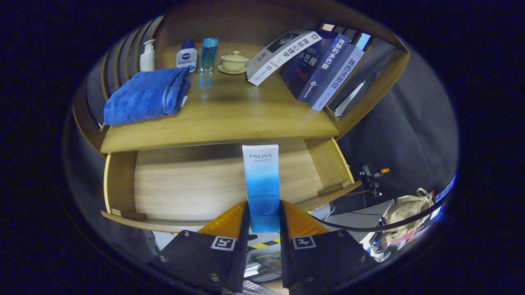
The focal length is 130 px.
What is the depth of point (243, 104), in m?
0.253
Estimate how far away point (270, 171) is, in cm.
13.6
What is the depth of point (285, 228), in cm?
8.9
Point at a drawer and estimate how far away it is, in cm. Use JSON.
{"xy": [174, 185], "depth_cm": 23.2}
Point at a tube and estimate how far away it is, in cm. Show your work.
Location: (259, 155)
Opposite edges: (246, 189), (278, 188)
Size in pixels = √((278 - 246)² + (189 - 188)²) = 32 px
True size ≈ 3.4 cm
Distance = focal length · true size / size in pixels = 130 · 3.4 / 32 = 13.8 cm
